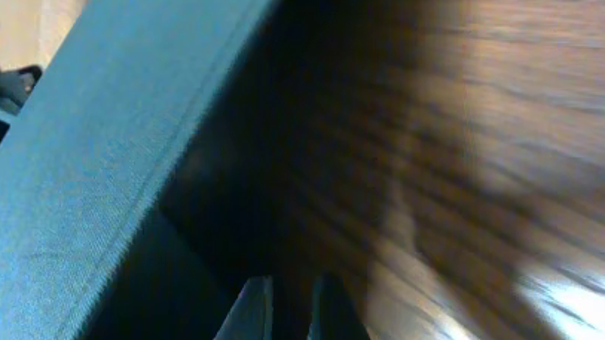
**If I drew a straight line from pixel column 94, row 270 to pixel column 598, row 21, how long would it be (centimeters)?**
approx 9.6 centimetres

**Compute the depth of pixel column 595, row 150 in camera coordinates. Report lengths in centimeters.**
Roughly 7.6 centimetres from the viewpoint.

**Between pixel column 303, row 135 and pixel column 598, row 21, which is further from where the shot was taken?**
Pixel column 303, row 135 is farther.

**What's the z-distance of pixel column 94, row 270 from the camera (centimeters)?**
Maybe 9.0 centimetres.

